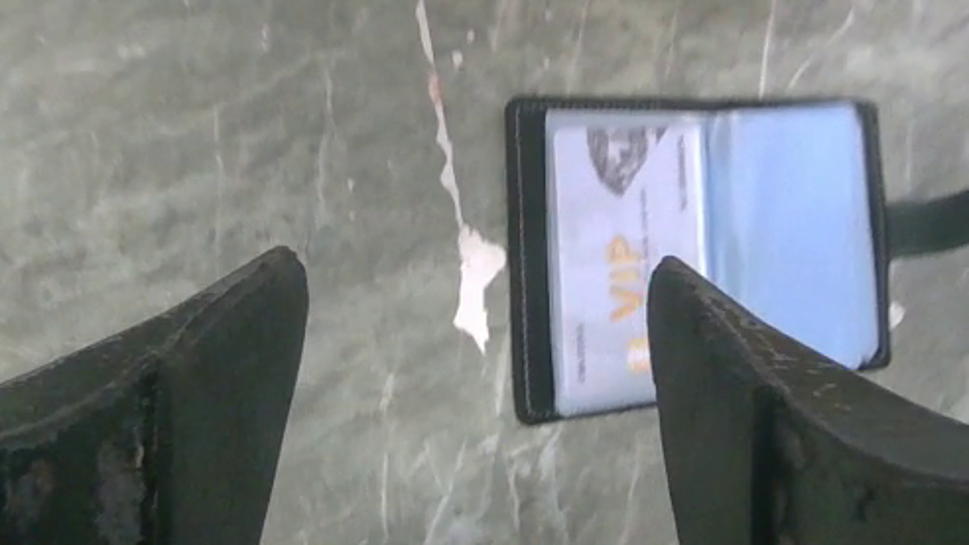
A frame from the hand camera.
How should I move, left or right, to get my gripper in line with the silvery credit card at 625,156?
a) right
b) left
a
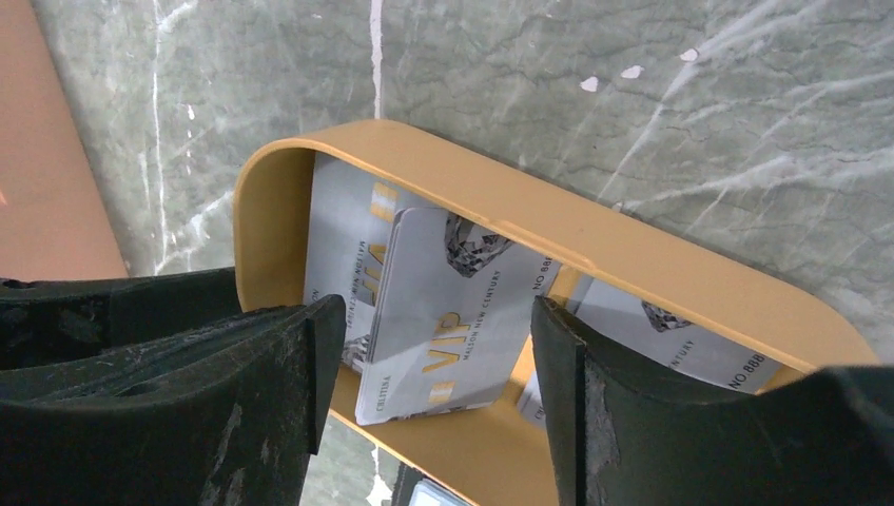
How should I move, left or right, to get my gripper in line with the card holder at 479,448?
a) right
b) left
a
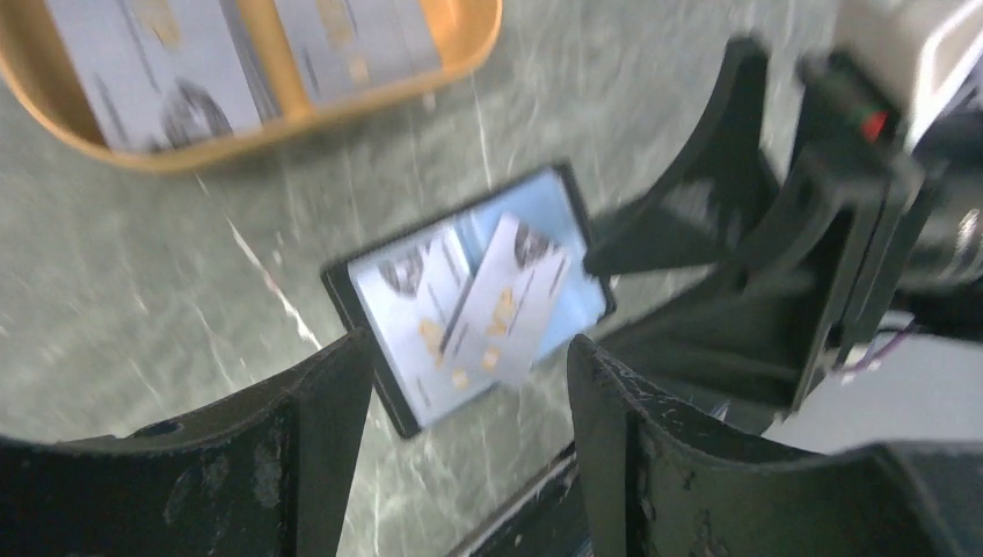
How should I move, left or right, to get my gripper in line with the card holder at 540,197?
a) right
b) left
a
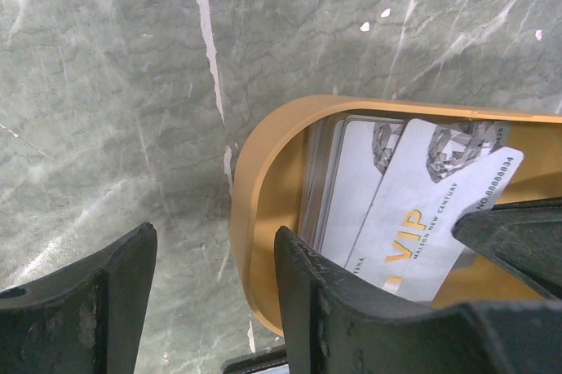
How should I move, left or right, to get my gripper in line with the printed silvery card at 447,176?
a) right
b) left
a
